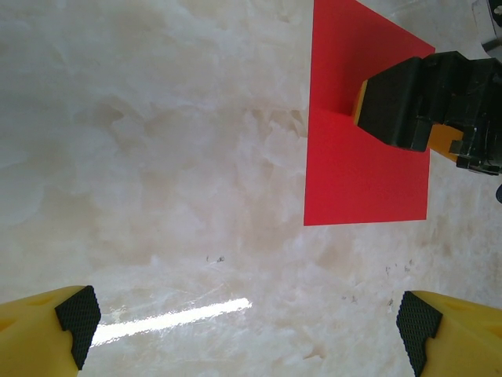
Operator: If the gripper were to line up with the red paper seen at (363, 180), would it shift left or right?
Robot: Right
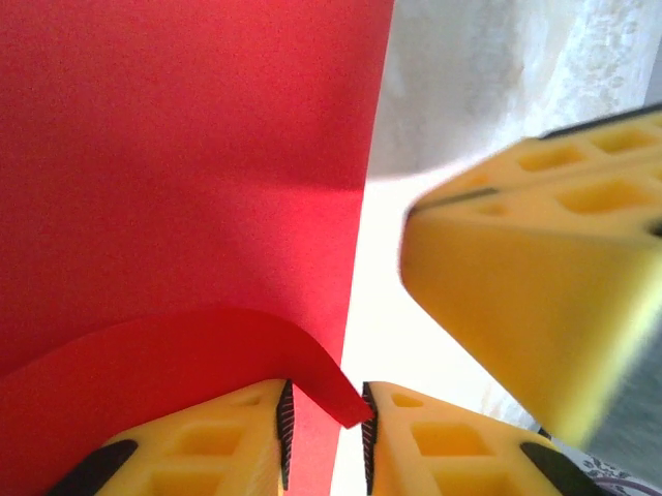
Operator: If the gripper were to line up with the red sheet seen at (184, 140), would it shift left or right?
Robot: Left
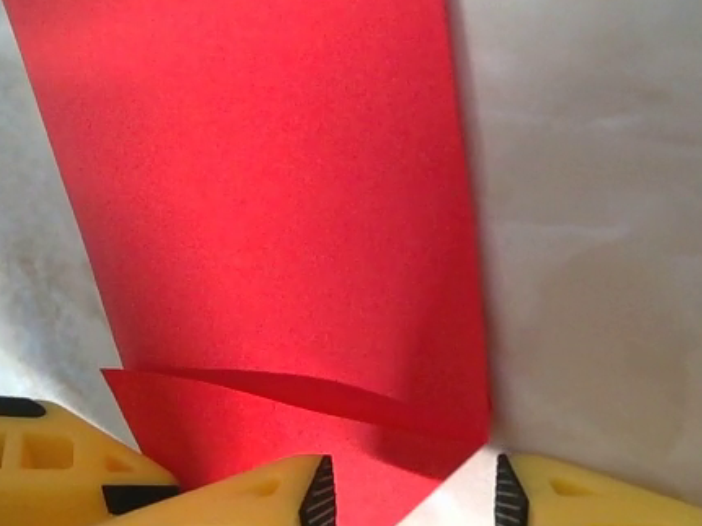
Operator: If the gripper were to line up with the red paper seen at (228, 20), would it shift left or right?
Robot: Left
